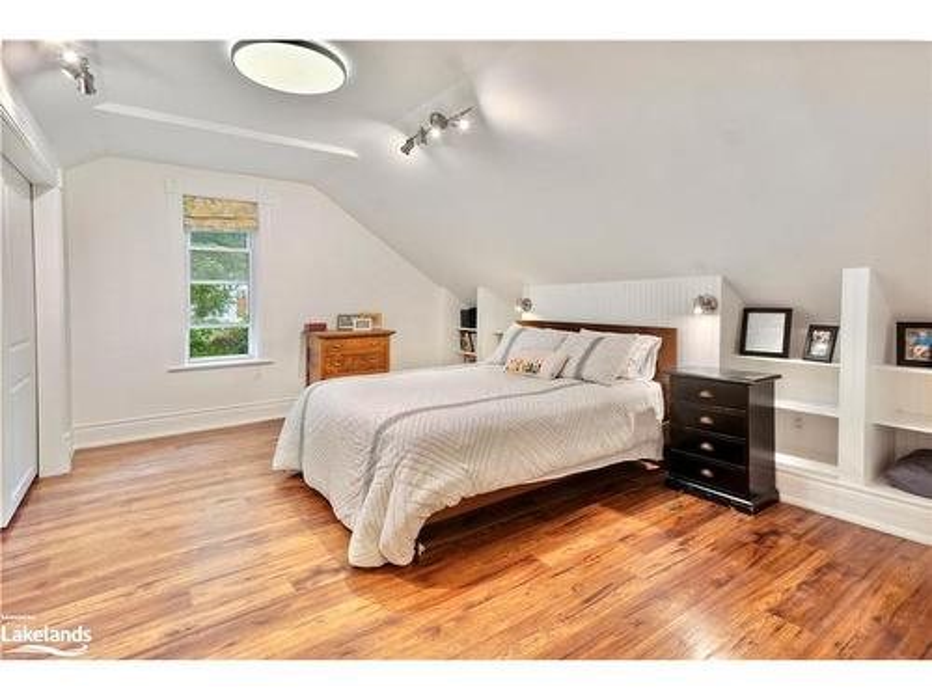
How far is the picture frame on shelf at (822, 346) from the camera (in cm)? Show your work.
Edge pixels: (824, 324), (817, 361)
Physical span ≈ 23.4 cm
Apparent span = √((824 - 817)² + (361 - 324)²) = 38 px
Focal length ≈ 480 px
Distance from the camera = focal length × physical span / apparent span = 480 × 23.4 / 38 = 295.6 cm
